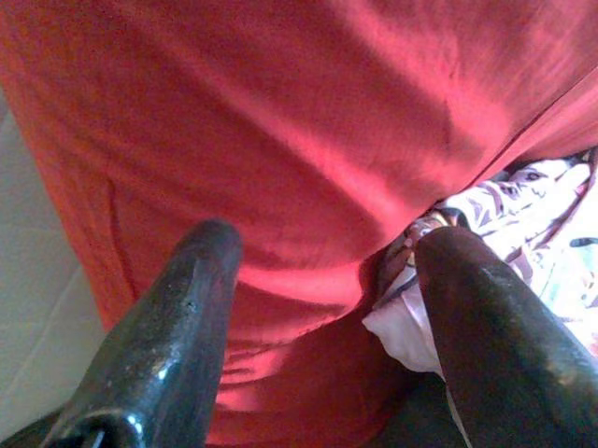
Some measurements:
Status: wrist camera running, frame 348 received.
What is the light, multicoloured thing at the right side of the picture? It is a crumpled piece of patterned fabric.
Which object lies further away from the lens, the spot at (524, 196) or the spot at pixel (562, 77)? spot at (524, 196)
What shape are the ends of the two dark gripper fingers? Rounded, blunt tips
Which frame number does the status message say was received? The status message says frame 348 was received.
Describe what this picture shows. Two dark, shiny gripper fingers reach in over a large red cloth, with a crumpled patterned cloth on the right and a pale surface on the left.
